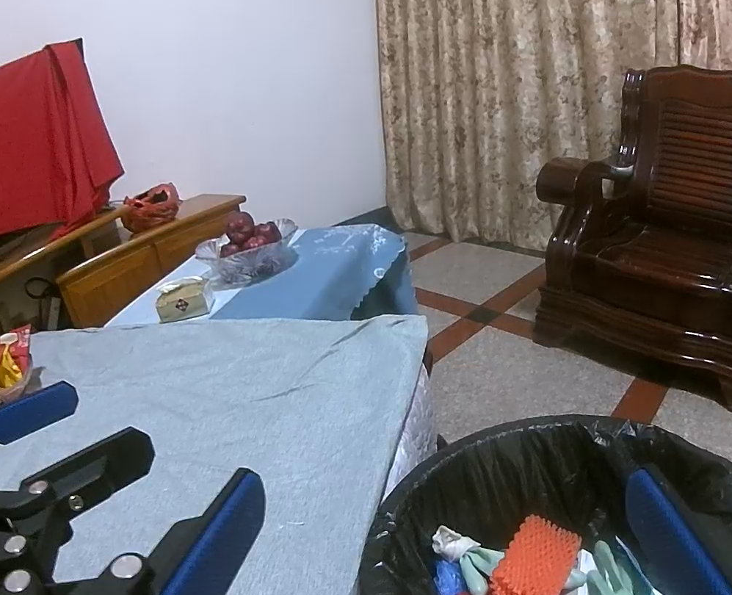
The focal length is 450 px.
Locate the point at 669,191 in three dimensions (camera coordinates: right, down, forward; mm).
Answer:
(1136, -442, 1408)

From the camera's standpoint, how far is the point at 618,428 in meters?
0.391

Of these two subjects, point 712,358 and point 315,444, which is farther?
point 712,358

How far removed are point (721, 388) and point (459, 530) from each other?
107.7 cm

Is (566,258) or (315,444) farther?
(566,258)

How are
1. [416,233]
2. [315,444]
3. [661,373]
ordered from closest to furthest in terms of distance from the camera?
[315,444], [661,373], [416,233]

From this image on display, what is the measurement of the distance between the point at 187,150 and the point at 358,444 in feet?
6.260

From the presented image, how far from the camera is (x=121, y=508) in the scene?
0.448 meters

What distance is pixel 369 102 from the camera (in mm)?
2628

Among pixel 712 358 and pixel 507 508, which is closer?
pixel 507 508

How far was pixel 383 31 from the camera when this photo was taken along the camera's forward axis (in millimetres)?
2461

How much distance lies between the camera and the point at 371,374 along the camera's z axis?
605mm

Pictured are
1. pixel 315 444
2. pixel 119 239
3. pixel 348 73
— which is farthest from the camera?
pixel 348 73

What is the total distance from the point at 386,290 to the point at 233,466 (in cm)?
86.8

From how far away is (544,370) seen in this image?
134.0 centimetres

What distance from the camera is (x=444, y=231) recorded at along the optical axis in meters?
2.675

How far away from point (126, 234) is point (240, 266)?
92.1 cm

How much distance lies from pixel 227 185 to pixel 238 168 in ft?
0.347

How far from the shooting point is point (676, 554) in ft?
0.221

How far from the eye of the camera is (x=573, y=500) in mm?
409

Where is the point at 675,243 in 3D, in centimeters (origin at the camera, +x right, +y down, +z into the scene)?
(104.2, -21.2, 127.4)

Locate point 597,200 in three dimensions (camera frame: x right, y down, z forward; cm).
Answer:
(73.2, -33.2, 129.8)

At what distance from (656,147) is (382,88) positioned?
1.741 meters
